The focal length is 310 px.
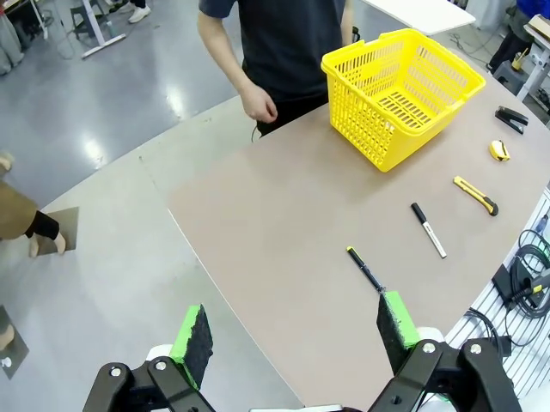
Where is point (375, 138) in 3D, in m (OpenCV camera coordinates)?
(0.210, -0.143, 0.602)

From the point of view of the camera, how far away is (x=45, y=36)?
275.7cm

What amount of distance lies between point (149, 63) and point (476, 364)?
2791mm

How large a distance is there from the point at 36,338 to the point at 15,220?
0.67m

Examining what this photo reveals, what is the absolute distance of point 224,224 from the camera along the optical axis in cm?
61.9

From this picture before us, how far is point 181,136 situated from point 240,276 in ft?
4.96

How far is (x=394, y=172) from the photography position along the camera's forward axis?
0.68 meters

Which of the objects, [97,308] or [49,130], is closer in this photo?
[97,308]

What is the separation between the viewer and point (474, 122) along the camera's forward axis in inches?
30.31

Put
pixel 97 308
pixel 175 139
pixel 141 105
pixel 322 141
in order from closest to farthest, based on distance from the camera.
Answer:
pixel 322 141 → pixel 97 308 → pixel 175 139 → pixel 141 105

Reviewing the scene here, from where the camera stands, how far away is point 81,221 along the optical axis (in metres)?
1.59

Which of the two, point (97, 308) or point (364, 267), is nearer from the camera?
point (364, 267)

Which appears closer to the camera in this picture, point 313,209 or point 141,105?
point 313,209

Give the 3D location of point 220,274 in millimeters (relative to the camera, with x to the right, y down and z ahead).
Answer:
(-100, 124, 572)

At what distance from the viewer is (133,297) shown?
1.40 meters

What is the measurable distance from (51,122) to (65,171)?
0.64 metres

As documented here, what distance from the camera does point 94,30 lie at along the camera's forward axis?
2.32 meters

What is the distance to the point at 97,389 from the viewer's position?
0.07 meters

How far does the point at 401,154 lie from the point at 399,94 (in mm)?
297

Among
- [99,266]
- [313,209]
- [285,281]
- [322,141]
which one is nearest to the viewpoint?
[285,281]

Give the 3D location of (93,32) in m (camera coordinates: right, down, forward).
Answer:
(-1.846, -1.810, 2.438)

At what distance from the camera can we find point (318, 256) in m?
0.59

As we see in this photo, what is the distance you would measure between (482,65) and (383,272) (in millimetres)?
3044
